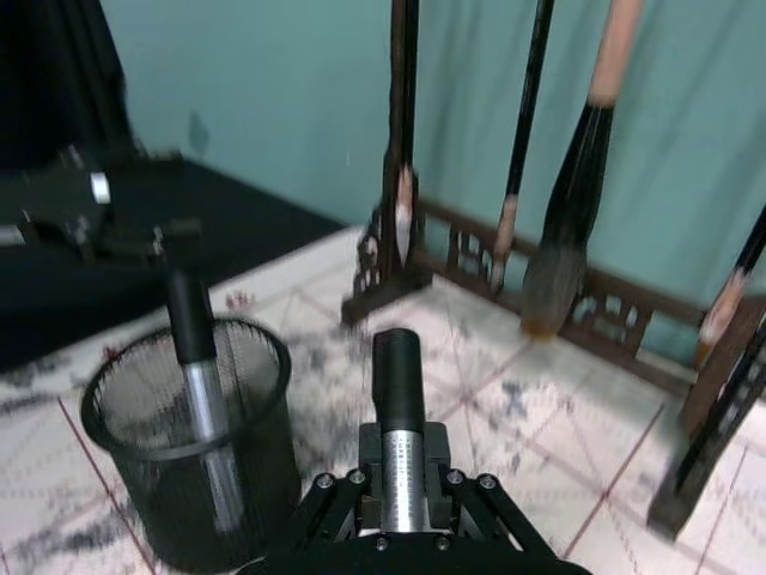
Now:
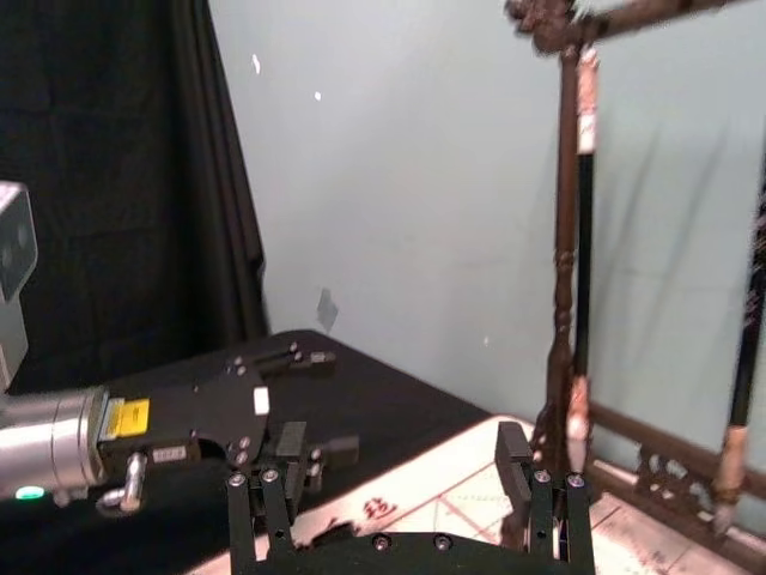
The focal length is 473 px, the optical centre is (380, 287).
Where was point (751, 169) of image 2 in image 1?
out of view
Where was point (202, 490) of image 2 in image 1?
[63, 295]
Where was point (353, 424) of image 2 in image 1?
[219, 238]
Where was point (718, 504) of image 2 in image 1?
[495, 262]
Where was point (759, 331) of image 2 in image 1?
[531, 111]
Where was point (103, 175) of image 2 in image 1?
out of view
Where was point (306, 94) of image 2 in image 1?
out of view
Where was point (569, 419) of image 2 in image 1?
[396, 209]
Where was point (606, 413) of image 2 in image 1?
[427, 202]
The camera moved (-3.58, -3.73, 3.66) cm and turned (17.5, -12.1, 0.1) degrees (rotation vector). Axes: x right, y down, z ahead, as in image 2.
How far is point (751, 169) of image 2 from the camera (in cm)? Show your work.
Match in image 1: out of view, so can't triangulate
Depth ≈ 29.4 cm
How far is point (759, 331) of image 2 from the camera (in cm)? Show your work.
Match in image 1: (531, 111)
Lens distortion: small
Corrected for the turn = (531, 111) rotated by (-17.5, 12.1, -0.1) degrees = (637, 254)
Parallax in x = 637 − 759 = -122 px
Pixels from centre = 637 − 380 = 257 px
Depth = (focal length × move right − pixels from centre × move ahead) ÷ parallax = (473 × (-3.58) − 257 × 3.66) ÷ (-122) = (-1693.34 − 940.62) ÷ (-122) = -2633.96 ÷ (-122) = 21.6 cm
